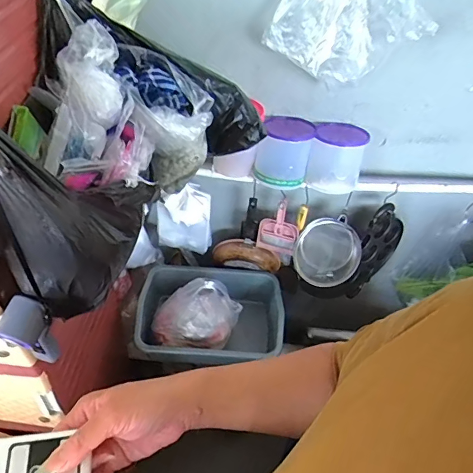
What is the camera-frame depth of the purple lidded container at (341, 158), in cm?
111.8
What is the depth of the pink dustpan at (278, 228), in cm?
128.7
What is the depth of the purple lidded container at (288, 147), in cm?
111.3
